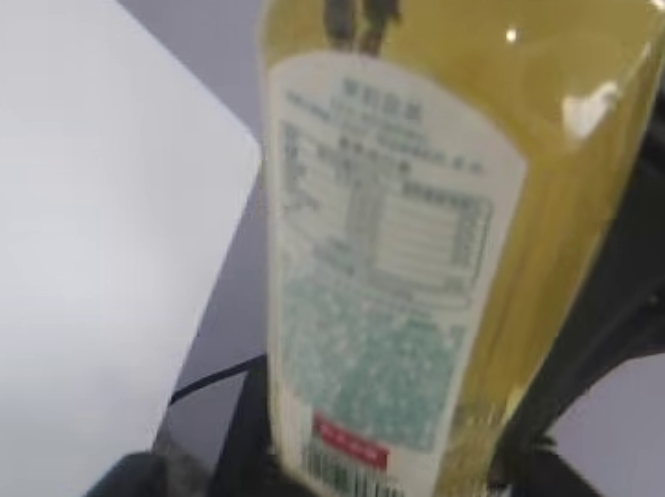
Camera distance of pixel (102,453)? 47.9 centimeters
How far does pixel (170,151) sit from pixel (50,374)? 23.7 centimeters
How far does pixel (50,374) lie from the point of view of this shot? 48.0 centimeters
What's the range from the camera to pixel (72,37)? 64.9 centimeters
